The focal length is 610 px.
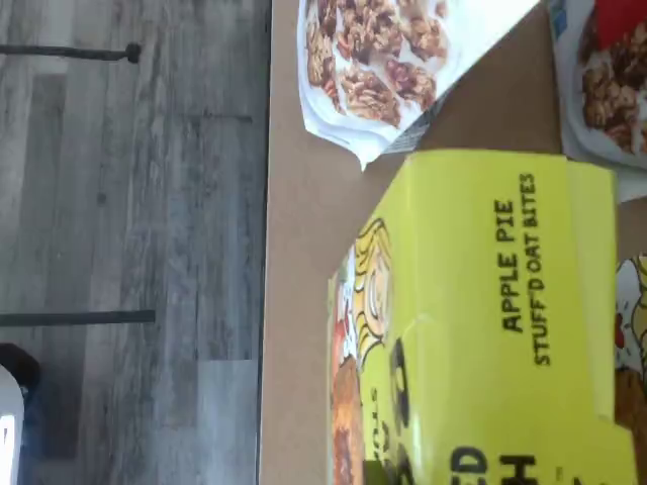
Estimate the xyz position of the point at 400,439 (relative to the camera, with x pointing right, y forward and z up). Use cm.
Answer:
(1.5, 13.1, -4.0)

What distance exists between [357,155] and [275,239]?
0.058m

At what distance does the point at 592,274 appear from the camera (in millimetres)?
132

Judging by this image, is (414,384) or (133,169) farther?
(133,169)

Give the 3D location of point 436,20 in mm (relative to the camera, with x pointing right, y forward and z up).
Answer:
(32, 190, 72)

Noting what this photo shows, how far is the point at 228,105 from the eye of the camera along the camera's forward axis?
1.094 m

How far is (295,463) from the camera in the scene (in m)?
0.260

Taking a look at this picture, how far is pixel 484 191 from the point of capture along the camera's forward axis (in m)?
0.133

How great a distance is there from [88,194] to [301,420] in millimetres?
870

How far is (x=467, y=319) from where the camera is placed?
0.125m

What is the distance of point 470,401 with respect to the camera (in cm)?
12.0

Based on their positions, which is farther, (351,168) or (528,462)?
(351,168)

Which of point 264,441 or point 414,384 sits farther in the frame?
point 264,441

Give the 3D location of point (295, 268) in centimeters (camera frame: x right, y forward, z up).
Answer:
(-1.7, 28.2, -0.7)

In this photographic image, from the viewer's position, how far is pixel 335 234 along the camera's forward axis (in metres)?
0.288

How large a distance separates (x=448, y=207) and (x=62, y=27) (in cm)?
115.6

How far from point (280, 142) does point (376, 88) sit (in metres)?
0.073

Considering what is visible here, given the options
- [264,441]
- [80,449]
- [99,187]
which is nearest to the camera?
[264,441]

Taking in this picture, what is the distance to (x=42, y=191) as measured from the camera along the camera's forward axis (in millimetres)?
1015

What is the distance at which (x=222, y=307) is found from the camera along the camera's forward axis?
1.004 m

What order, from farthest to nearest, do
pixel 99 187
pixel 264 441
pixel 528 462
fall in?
pixel 99 187 > pixel 264 441 > pixel 528 462

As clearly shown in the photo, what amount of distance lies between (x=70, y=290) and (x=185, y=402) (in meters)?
0.258

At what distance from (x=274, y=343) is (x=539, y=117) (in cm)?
17.5
